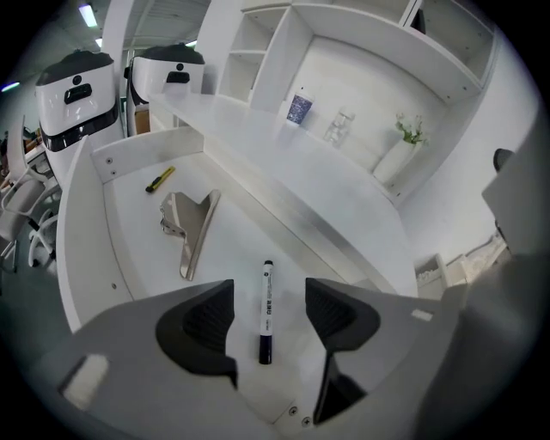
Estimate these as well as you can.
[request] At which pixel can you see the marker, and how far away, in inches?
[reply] (265, 331), 5.0 inches
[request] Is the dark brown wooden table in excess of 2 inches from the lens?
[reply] not in view
